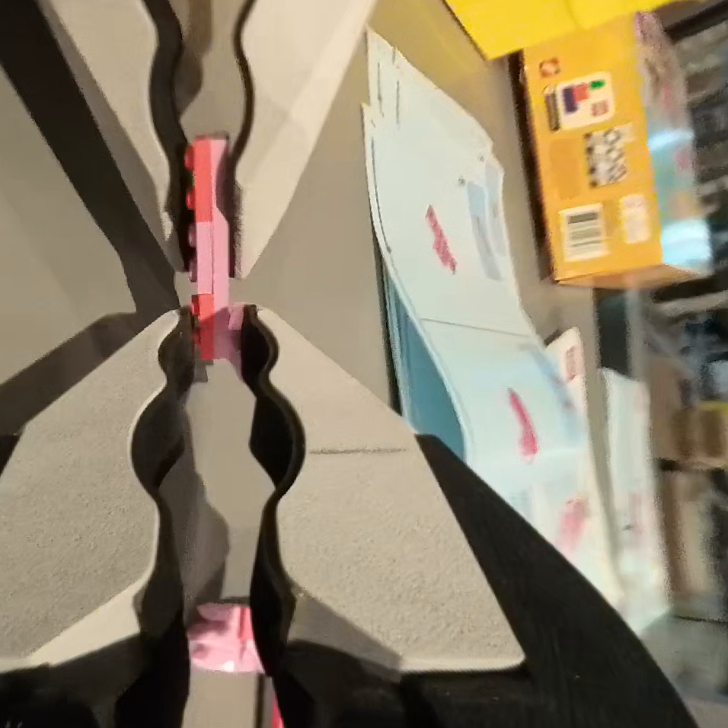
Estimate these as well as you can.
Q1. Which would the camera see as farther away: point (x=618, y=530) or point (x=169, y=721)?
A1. point (x=618, y=530)

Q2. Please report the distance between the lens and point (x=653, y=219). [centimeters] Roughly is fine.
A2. about 42 centimeters

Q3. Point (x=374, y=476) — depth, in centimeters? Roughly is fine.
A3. about 9 centimeters

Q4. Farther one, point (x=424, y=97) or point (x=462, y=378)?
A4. point (x=424, y=97)

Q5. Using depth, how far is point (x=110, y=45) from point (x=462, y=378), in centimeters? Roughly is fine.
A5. about 17 centimeters

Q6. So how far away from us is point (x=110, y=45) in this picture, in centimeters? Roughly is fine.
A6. about 11 centimeters

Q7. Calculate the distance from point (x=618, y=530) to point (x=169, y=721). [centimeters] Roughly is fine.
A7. about 43 centimeters

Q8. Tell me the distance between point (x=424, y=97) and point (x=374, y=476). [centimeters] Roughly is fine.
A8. about 27 centimeters

